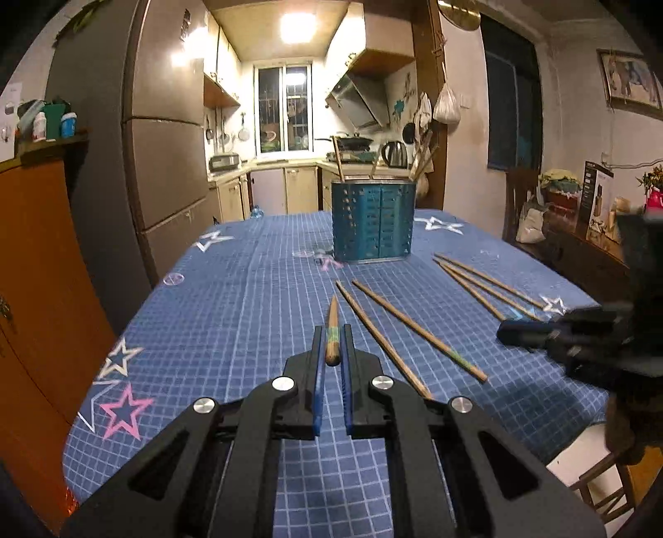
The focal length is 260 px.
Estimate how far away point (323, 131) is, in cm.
307.8
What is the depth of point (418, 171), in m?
1.420
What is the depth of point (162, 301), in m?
0.338
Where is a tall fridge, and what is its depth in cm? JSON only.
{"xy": [166, 166], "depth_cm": 67.2}
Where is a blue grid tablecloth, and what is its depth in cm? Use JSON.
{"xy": [232, 315], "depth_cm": 31.2}
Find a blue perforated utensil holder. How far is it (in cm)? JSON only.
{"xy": [373, 224], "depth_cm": 41.4}
